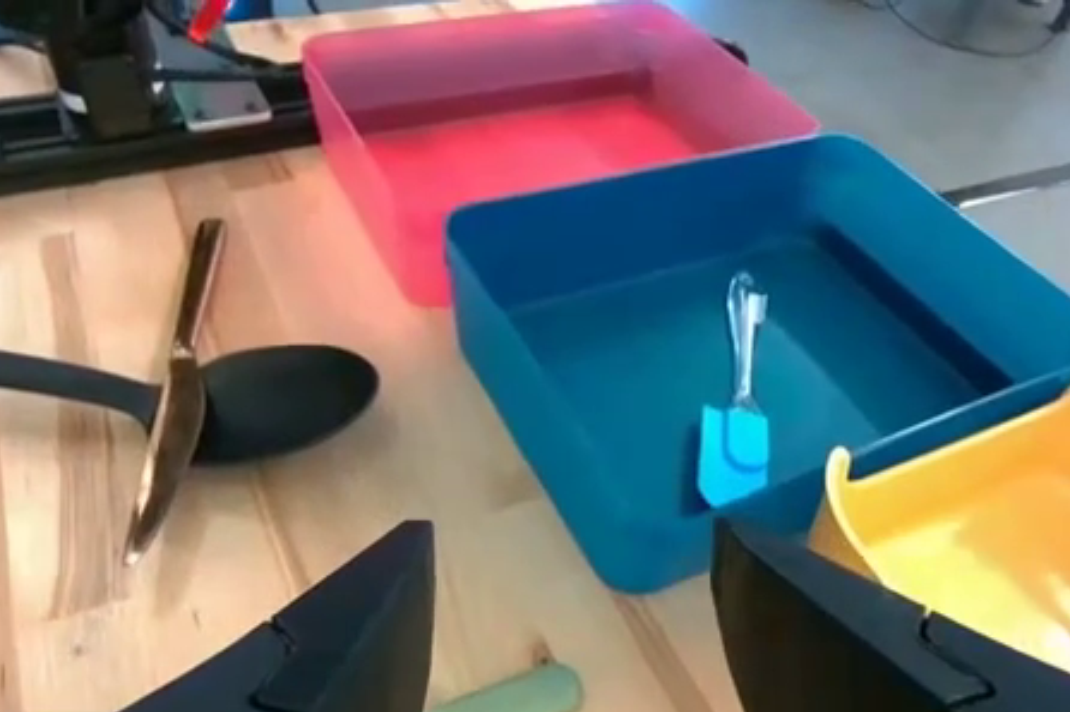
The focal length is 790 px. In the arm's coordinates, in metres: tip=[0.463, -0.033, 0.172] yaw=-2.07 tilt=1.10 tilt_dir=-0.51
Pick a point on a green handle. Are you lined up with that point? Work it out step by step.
Green handle: pixel (536, 696)
Going straight down, the gripper lands: below the picture
Error right in the picture ≈ 0.003 m
Error up in the picture ≈ 0.054 m
Picture right, in the arm's axes = (cos(yaw), sin(yaw)) = (cos(-2.07), sin(-2.07)) = (-0.479, -0.878)
Picture up, in the arm's axes = (-sin(yaw), cos(yaw)) = (0.878, -0.479)
Move = error right * picture right + error up * picture up = 0.003 * (-0.479, -0.878) + 0.054 * (0.878, -0.479) = (0.046, -0.029) m
Target = tip + move = (0.463, -0.033) + (0.046, -0.029) = (0.509, -0.062) m
Distance to move = sqrt(0.046^2 + (-0.029)^2) = 0.054 m
Lined up (within 0.02 m)? 0.054 >= 0.02, so no
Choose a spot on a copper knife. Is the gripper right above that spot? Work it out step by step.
Copper knife: pixel (178, 408)
Going straight down, the gripper lands: below the picture
Error right in the picture ≈ -0.148 m
Error up in the picture ≈ 0.165 m
Picture right, in the arm's axes = (cos(yaw), sin(yaw)) = (cos(-2.07), sin(-2.07)) = (-0.479, -0.878)
Picture up, in the arm's axes = (-sin(yaw), cos(yaw)) = (0.878, -0.479)
Move = error right * picture right + error up * picture up = -0.148 * (-0.479, -0.878) + 0.165 * (0.878, -0.479) = (0.216, 0.051) m
Target = tip + move = (0.463, -0.033) + (0.216, 0.051) = (0.679, 0.018) m
Distance to move = sqrt(0.216^2 + 0.051^2) = 0.222 m
Lined up (within 0.02 m)? 0.222 >= 0.02, so no
